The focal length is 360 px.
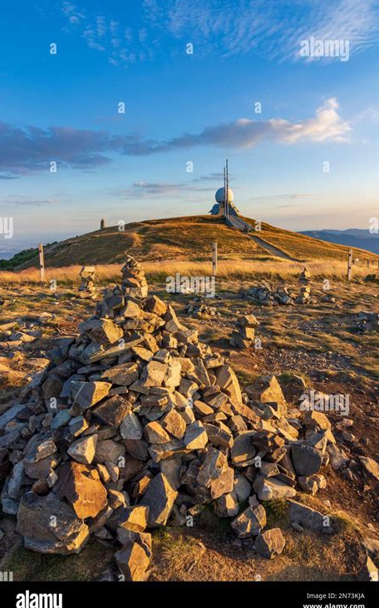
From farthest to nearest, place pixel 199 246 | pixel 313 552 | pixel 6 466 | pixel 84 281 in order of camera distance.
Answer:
pixel 199 246, pixel 84 281, pixel 6 466, pixel 313 552

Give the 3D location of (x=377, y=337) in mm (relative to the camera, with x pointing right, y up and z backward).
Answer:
(6440, -1151, -12384)

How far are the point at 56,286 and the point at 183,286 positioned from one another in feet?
23.0

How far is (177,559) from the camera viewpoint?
4.09 metres

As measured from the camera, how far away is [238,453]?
5300 millimetres

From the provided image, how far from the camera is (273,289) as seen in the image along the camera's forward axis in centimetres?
1948

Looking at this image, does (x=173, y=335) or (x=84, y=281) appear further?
(x=84, y=281)

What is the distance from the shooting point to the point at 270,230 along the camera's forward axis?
79.0m

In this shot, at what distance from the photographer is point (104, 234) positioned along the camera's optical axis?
65624 millimetres

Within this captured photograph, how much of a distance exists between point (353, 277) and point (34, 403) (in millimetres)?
23493

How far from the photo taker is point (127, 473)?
488 centimetres

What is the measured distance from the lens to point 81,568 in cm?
401

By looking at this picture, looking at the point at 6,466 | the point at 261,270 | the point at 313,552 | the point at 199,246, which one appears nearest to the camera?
the point at 313,552

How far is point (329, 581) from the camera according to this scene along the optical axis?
405cm

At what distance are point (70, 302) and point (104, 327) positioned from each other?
10634mm

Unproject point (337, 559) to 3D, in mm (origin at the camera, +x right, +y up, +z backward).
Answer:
(1747, -3009, -4245)

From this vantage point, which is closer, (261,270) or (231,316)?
(231,316)

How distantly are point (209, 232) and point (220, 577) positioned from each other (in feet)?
196

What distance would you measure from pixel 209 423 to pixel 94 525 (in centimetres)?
213

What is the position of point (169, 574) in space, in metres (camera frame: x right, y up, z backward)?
(-0.22, -2.96, -3.95)

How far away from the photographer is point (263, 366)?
984 cm

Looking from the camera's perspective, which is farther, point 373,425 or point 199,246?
point 199,246

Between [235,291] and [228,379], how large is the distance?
1258 cm
